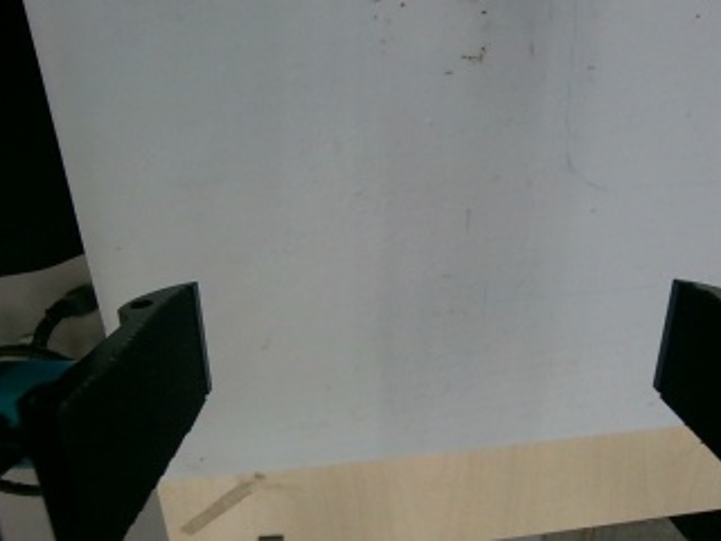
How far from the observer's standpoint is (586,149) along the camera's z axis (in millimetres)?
309

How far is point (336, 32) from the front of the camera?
27.5 cm

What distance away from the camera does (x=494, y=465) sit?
1.338 feet

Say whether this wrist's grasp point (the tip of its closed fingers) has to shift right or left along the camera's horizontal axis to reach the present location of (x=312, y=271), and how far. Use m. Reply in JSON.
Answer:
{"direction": "left", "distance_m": 0.044}

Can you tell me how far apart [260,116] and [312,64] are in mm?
42

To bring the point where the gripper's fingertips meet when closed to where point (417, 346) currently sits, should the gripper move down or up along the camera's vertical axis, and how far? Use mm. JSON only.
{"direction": "down", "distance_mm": 47}

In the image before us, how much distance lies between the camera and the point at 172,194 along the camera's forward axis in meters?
0.30

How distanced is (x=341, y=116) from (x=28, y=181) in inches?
10.78

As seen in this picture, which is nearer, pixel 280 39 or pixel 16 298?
pixel 280 39

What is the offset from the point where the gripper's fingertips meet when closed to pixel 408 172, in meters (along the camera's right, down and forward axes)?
(0.018, -0.068, 0.193)

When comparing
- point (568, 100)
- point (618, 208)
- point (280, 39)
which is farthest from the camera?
point (618, 208)

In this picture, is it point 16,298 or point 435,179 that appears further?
point 16,298

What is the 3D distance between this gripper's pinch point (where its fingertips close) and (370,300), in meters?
0.22

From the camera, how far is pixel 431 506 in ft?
1.37

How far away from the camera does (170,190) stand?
298 mm

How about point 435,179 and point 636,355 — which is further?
point 636,355

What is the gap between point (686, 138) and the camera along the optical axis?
1.022 ft

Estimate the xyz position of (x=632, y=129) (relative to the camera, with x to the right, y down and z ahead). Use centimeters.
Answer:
(17.4, -9.1, 30.7)

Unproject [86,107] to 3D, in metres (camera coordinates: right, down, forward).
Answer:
(-0.154, -0.092, 0.279)

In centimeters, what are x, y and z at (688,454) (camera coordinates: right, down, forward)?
(28.9, 16.2, 41.9)

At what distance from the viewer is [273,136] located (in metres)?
0.29

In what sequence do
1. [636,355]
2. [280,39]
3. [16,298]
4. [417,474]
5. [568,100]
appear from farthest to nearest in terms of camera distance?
[16,298], [417,474], [636,355], [568,100], [280,39]

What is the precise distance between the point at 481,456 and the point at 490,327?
0.13 metres

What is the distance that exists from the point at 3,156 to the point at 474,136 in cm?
35.4

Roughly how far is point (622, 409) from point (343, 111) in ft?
1.03

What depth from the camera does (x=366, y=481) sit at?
0.40m

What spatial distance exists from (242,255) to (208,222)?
29mm
